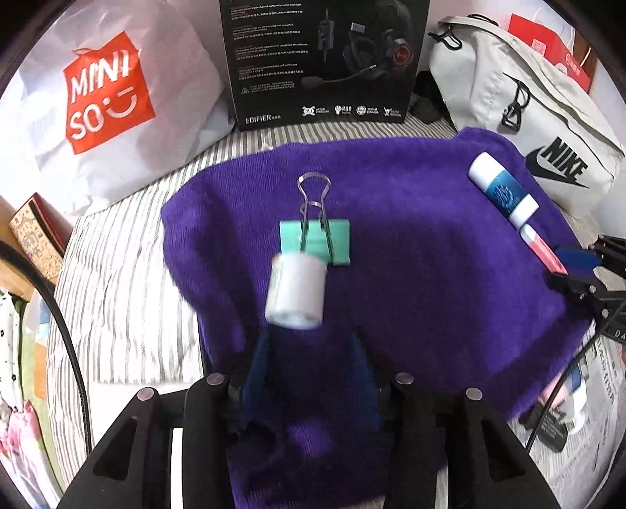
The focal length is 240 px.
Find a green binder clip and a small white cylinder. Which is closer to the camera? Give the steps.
Green binder clip: pixel (315, 239), depth ≈ 13.9 cm
Small white cylinder: pixel (296, 292), depth ≈ 11.3 cm
Comparison: 11.3 < 13.9
Closer to the camera: small white cylinder
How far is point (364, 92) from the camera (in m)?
0.210
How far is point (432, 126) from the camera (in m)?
0.261
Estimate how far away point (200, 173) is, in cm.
14.5
